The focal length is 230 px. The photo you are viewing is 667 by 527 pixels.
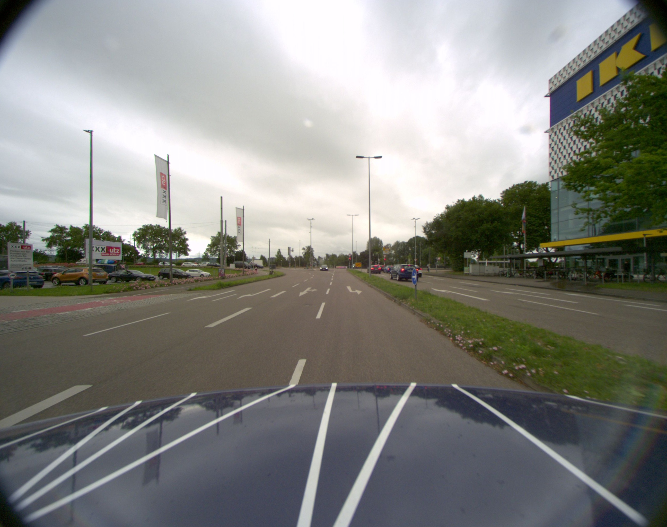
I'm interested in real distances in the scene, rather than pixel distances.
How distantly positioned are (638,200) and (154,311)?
24.6 m

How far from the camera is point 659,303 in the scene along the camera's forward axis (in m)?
10.7

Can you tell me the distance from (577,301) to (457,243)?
23821mm

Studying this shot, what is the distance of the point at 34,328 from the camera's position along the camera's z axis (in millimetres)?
7347

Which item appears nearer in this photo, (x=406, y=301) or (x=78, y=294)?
(x=406, y=301)

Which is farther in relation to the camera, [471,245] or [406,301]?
[471,245]

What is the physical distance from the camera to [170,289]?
17778 mm

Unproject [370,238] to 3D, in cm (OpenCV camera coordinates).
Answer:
(354, -270, 2340)

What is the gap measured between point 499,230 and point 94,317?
38703 millimetres

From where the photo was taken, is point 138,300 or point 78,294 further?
point 78,294

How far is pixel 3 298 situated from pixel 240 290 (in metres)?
12.7

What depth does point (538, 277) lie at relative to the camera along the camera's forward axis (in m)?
25.9

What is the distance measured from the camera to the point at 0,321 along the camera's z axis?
8.12 m

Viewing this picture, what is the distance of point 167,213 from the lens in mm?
19940

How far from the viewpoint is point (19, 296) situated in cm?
1369

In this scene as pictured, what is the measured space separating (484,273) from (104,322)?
36915 millimetres

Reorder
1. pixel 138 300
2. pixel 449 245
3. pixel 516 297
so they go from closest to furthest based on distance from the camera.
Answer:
pixel 516 297 → pixel 138 300 → pixel 449 245

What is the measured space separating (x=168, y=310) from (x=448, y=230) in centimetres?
3719

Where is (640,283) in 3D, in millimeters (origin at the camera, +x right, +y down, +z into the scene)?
(23865, 1324, 18307)

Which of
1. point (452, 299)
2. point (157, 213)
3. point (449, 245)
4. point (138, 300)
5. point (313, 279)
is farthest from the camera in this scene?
point (449, 245)

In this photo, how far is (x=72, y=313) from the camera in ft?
31.2

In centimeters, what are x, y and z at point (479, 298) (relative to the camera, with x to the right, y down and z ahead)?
(677, 152, 1096)

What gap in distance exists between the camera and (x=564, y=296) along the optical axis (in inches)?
504
